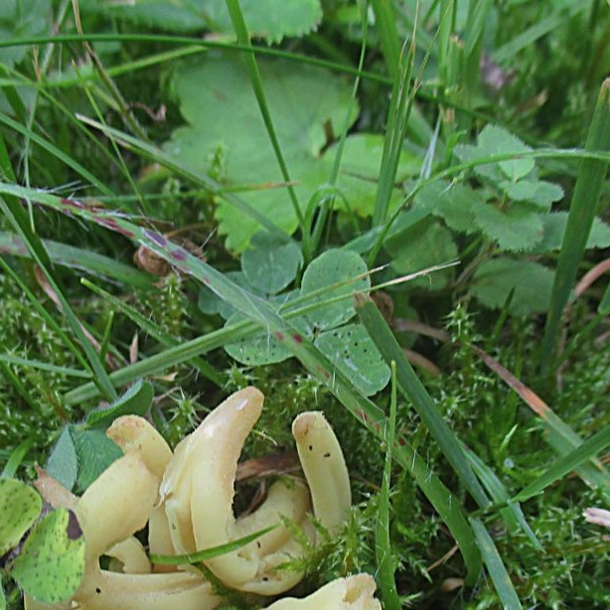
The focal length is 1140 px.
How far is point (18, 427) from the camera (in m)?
0.191
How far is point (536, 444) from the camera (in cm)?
19.5
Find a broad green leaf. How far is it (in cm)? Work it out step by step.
Pixel: (250, 153)
Opposite edges: (181, 109), (405, 177)
Size in the image = √((405 - 181)² + (177 - 109)²) = 234 px
Actual size ≈ 4.5 cm
Depth = focal length × actual size / size in the image = 1140 × 4.5 / 234 = 21.9 cm
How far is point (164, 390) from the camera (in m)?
0.193
